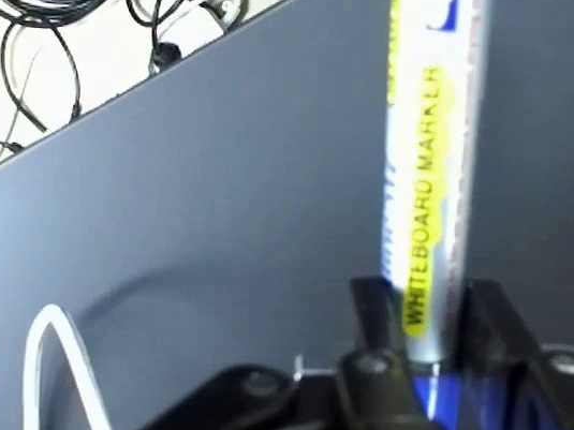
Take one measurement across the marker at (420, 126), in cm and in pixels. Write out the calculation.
True size ≈ 1.7 cm
Endpoints: (385, 124), (476, 131)
Apparent size = √((476 − 385)² + (131 − 124)²) = 91 px
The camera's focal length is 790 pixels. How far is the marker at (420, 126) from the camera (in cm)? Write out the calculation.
Distance = focal length × true size ÷ apparent size = 790 × 1.7 ÷ 91 = 14.8 cm
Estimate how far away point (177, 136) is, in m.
0.28
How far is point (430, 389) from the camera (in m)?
0.17
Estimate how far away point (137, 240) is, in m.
0.30
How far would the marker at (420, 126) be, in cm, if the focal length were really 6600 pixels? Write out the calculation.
Distance = focal length × true size ÷ apparent size = 6600 × 1.7 ÷ 91 = 123.3 cm
